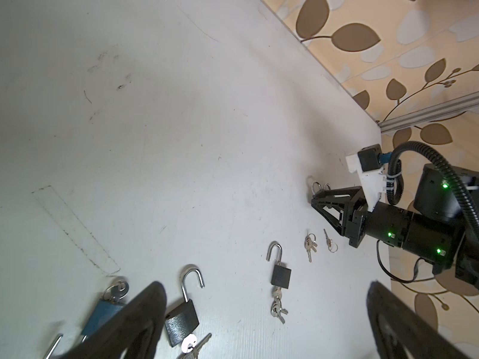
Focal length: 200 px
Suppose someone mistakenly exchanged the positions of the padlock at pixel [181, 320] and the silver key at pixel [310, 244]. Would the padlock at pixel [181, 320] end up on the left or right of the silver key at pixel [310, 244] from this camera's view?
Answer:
right
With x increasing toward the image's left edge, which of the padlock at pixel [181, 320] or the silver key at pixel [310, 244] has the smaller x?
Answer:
the silver key
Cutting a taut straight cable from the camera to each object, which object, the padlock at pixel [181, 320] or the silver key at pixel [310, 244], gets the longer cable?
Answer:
the silver key
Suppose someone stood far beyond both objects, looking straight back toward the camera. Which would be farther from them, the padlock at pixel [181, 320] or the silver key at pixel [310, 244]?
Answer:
the padlock
